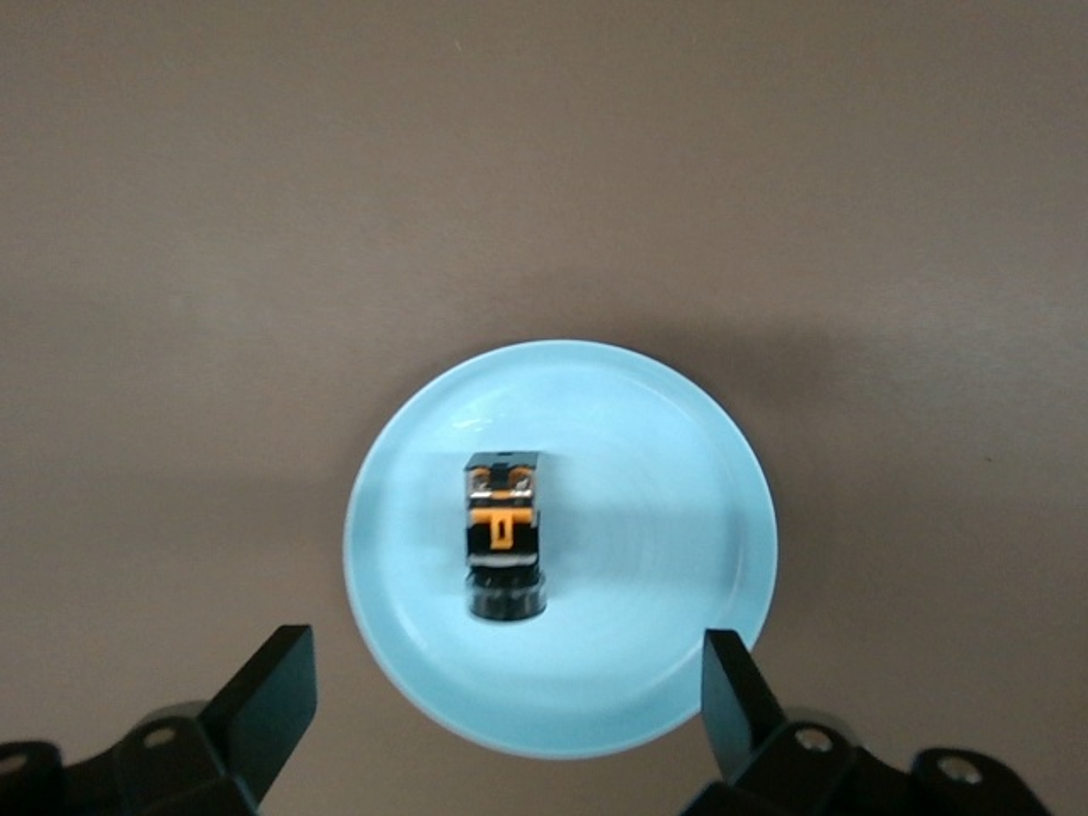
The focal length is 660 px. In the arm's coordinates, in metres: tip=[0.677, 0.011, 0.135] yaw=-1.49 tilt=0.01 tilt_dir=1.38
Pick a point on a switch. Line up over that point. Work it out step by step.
Switch: pixel (505, 536)
Where the gripper would land: (525, 550)
Error right in the image ≈ -0.008 m
Error up in the image ≈ 0.006 m
Image right, in the arm's axes = (cos(yaw), sin(yaw)) = (cos(-1.49), sin(-1.49)) = (0.081, -0.997)
Image up, in the arm's axes = (-sin(yaw), cos(yaw)) = (0.997, 0.081)
Move = error right * image right + error up * image up = -0.008 * (0.081, -0.997) + 0.006 * (0.997, 0.081) = (0.005, 0.008) m
Target = tip + move = (0.677, 0.011) + (0.005, 0.008) = (0.682, 0.019) m
Distance to move = sqrt(0.005^2 + 0.008^2) = 0.009 m
Already lined up (within 0.02 m)? 0.009 < 0.02, so yes
